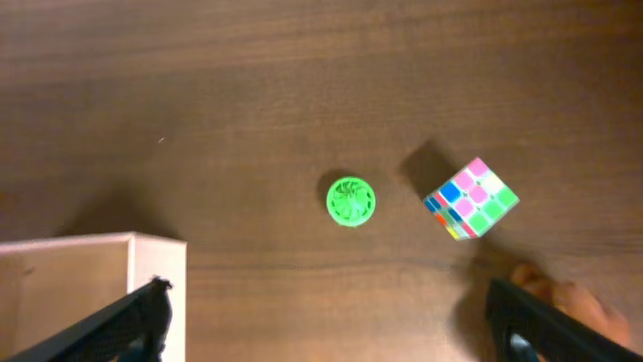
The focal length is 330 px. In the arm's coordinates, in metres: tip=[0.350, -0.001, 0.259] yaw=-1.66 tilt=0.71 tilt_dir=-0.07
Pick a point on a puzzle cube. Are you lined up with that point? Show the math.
Puzzle cube: at (472, 201)
Going straight down, the gripper lands at: (323, 280)
Error right in the image ≈ 0.144 m
Error up in the image ≈ 0.075 m
Image right, in the arm's axes = (cos(yaw), sin(yaw)) = (cos(-1.66), sin(-1.66)) = (-0.089, -0.996)
Image up, in the arm's axes = (-sin(yaw), cos(yaw)) = (0.996, -0.089)
Move = error right * image right + error up * image up = 0.144 * (-0.089, -0.996) + 0.075 * (0.996, -0.089) = (0.062, -0.150) m
New position = tip + move = (0.350, -0.001) + (0.062, -0.150) = (0.412, -0.151) m
Distance to move = sqrt(0.062^2 + (-0.150)^2) = 0.162 m
Lined up (within 0.02 m)? 0.162 >= 0.02, so no
